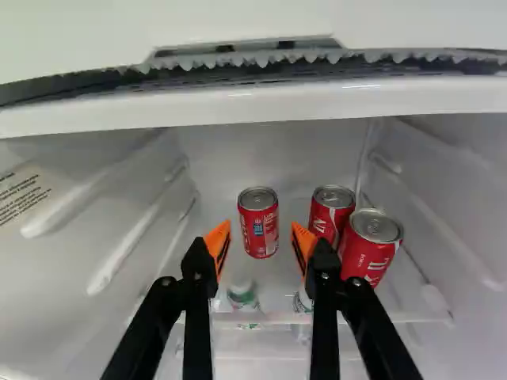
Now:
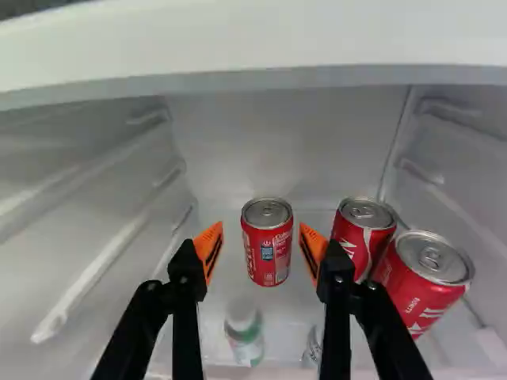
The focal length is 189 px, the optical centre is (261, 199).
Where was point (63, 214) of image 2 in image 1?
[105, 201]
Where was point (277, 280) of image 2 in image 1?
[268, 252]
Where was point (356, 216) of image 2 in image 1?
[325, 199]
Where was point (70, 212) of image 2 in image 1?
[109, 200]
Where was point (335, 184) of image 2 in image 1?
[318, 176]
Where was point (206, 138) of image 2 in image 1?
[206, 138]
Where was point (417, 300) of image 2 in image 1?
[364, 256]
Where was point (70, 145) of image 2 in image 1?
[107, 150]
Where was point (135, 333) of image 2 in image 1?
on the gripper
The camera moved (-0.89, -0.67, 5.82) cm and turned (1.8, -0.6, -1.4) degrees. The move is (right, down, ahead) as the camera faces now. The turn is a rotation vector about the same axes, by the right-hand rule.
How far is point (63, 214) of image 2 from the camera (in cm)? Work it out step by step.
In image 1: (105, 201)
Lens distortion: too large to triangulate
Depth by eye ≈ 15.1 cm
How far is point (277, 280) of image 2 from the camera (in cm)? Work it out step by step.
In image 1: (268, 252)
Lens distortion: small
Corrected for the turn = (268, 252) rotated by (-1.8, 0.6, 1.4) degrees = (269, 259)
Disparity in y = 259 − 280 = -21 px
Pixels from centre = 259 − 199 = 60 px
Depth = (focal length × move down − pixels from centre × move ahead) / disparity = (189 × (-0.67) − 60 × 5.82) / (-21) = (-126.63 − 349.2) / (-21) = -475.83 / (-21) = 22.7 cm
